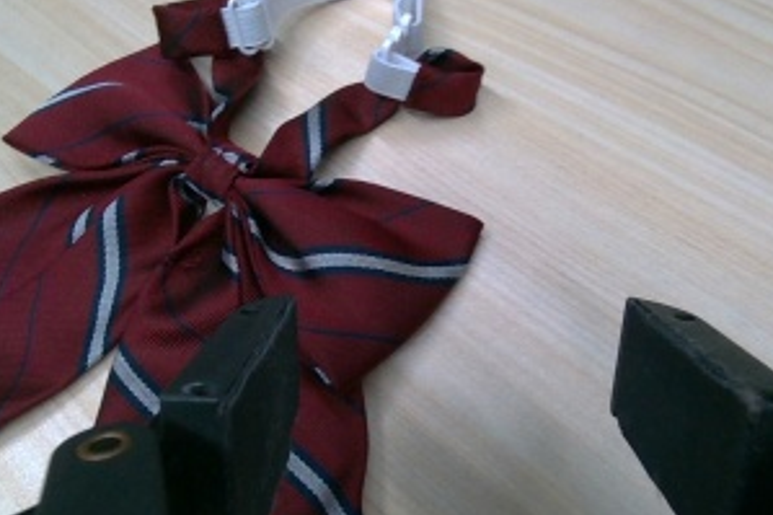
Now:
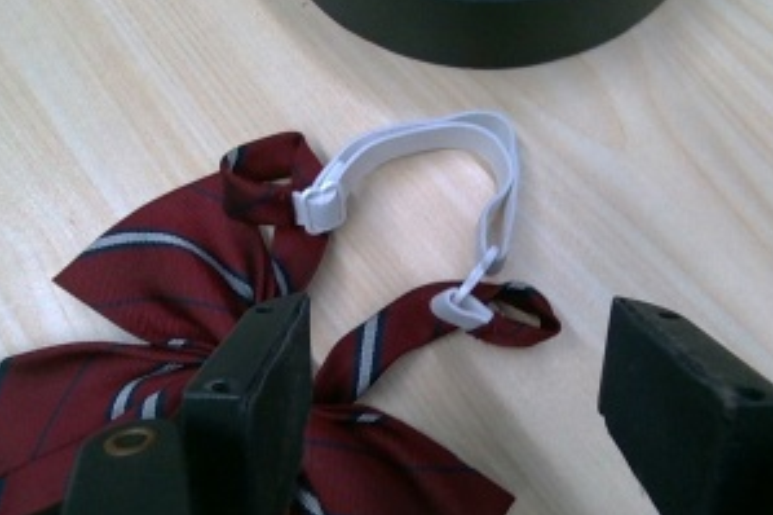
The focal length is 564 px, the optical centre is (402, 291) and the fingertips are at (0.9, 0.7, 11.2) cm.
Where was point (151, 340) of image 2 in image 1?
[103, 163]
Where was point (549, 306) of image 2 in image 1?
[468, 60]
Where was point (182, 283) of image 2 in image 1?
[129, 109]
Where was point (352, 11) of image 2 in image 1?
out of view
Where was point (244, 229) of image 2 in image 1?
[183, 76]
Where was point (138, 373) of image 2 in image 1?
[95, 201]
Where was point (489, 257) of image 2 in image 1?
[405, 22]
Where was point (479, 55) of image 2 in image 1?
out of view
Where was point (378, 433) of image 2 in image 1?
[340, 199]
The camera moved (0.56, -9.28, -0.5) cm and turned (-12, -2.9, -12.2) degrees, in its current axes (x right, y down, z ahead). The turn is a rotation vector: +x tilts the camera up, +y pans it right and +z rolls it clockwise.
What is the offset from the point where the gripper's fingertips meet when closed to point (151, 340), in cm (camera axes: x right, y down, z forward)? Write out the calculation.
In image 1: (103, 163)
Lens distortion: small
With the camera's turn undone = (103, 163) rotated by (12, 2.9, 12.2) degrees = (163, -27)
Shift in y = -27 - 340 = -367 px
Pixels from centre = -27 - 291 = -318 px
Depth = (focal length * move down - pixels from centre * move ahead) / shift = (564 * (-9.28) - (-318) * (-0.5)) / (-367) = (-5233.92 - 159) / (-367) = -5392.92 / (-367) = 14.7 cm
Right of the camera = (x - centre x) * depth / focal length = (151 - 402) * 14.7 / 564 = -6.5 cm
Down from the camera = (y - centre y) * depth / focal length = (340 - 291) * 14.7 / 564 = 1.3 cm
Offset = (right, down, depth) - fingertips = (-6.5, 1.3, 14.7) - (0.9, 0.7, 11.2) = (-7.4, 0.6, 3.5) cm
Between the fingers? no
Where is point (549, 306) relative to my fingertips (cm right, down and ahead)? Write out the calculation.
In image 1: (468, 60)
Lens distortion: small
With the camera's turn undone = (468, 60) rotated by (12, 2.9, 12.2) degrees = (574, -70)
Shift in y = -70 - 306 = -376 px
Pixels from centre = -70 - 291 = -361 px
Depth = (focal length * move down - pixels from centre * move ahead) / shift = (564 * (-9.28) - (-361) * (-0.5)) / (-376) = (-5233.92 - 180.5) / (-376) = -5414.42 / (-376) = 14.4 cm
Right of the camera = (x - centre x) * depth / focal length = (549 - 402) * 14.4 / 564 = 3.8 cm
Down from the camera = (y - centre y) * depth / focal length = (306 - 291) * 14.4 / 564 = 0.4 cm
Offset = (right, down, depth) - fingertips = (3.8, 0.4, 14.4) - (0.9, 0.7, 11.2) = (2.9, -0.3, 3.2) cm
Between the fingers? no
